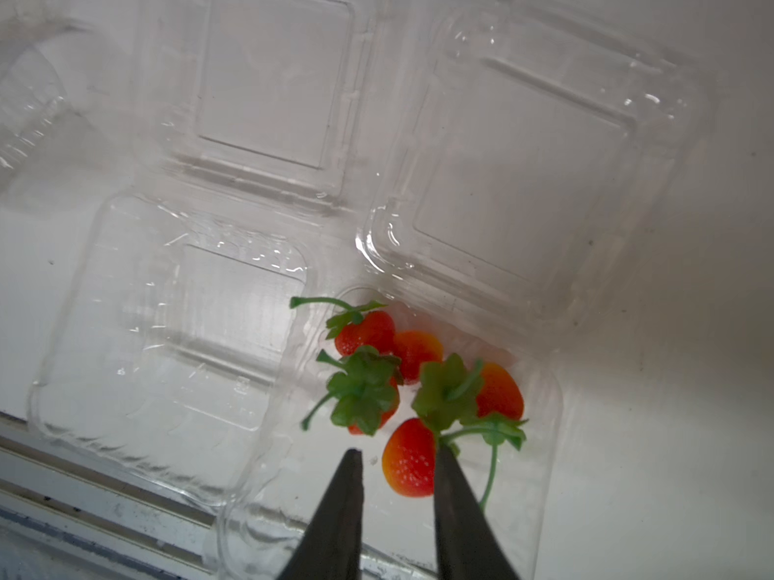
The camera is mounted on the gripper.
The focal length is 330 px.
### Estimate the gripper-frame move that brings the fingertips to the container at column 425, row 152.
Right by 1.6 cm / up by 7.1 cm / forward by 9.4 cm.

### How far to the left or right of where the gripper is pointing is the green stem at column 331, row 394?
Left by 2.4 cm.

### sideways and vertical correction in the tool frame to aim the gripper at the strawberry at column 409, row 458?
Right by 0.8 cm / down by 3.0 cm.

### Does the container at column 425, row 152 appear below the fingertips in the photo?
No.

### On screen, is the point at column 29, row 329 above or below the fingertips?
Above.

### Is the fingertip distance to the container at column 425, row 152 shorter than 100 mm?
No.

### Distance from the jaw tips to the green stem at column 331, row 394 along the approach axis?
~4.0 cm.

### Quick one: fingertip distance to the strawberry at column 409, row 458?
~4.0 cm.

